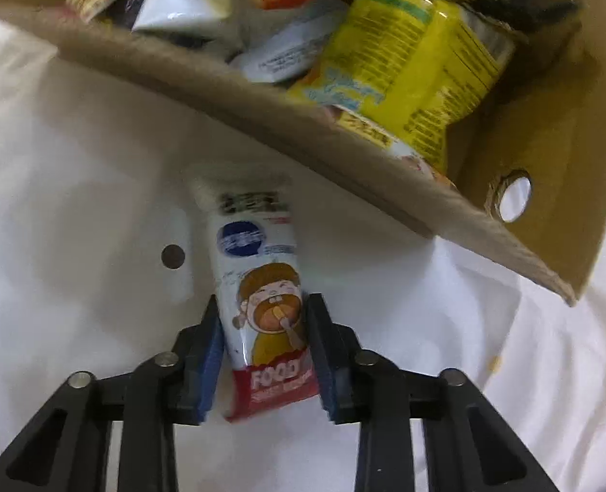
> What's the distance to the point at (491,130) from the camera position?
Depth: 118 millimeters.
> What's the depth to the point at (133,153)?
It's about 112 millimeters away.
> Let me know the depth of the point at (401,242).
Somewhere near 125 millimeters.
